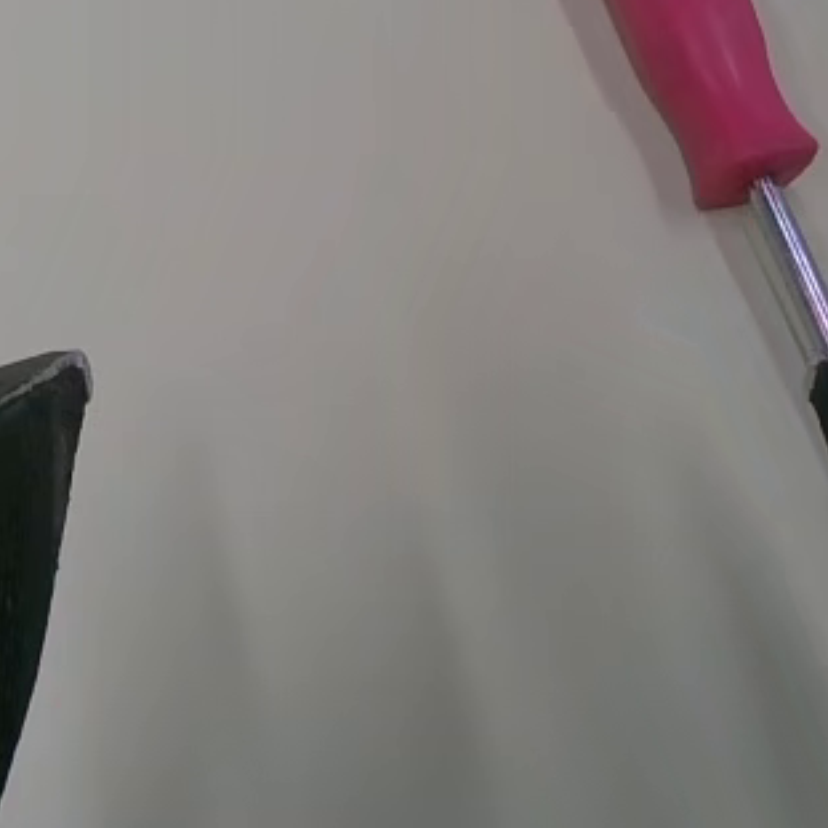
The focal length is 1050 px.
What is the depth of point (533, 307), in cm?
17.4
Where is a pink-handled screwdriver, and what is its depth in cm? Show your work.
Pixel: (688, 22)
Opposite edges: (658, 106), (767, 56)
Span in pixels = sqrt((767 - 658)^2 + (106 - 56)^2) = 120 px
Actual span: about 2.0 cm
Depth = focal length * actual span / span in pixels = 1050 * 2.0 / 120 = 17.5 cm
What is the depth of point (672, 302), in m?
0.177
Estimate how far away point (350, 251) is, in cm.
17.6
